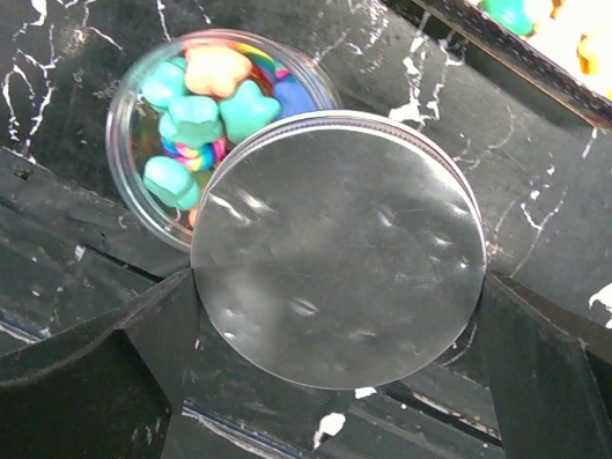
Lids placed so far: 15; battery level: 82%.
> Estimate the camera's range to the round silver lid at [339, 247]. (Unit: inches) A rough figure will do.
5 in
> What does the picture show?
A gripper holds a round silver lid over a clear container of colourful pieces on a black marbled surface.
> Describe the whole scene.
Two dark gripper fingers hold a round silver lid above a black surface with white, marble-like veins. Partly under the lid is a clear round container of colourful pieces, many of them teal. At the top right is part of a dark-edged container with more colourful pieces.
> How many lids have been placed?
15 lids have been placed so far.
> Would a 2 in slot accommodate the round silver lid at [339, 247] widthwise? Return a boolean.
false
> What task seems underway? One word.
Covering
